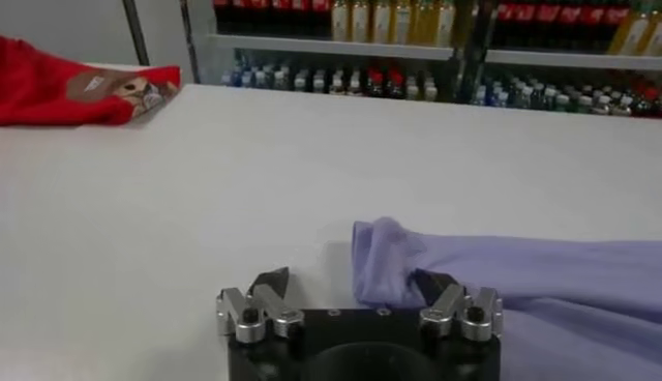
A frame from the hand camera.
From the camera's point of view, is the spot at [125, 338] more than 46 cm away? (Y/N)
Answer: N.
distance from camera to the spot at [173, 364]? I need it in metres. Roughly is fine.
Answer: 0.18 m.
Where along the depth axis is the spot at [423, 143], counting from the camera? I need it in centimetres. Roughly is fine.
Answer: 40 cm.
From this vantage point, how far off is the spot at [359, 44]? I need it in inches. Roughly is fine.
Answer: 46 in.
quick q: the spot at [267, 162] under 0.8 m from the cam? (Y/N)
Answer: Y.
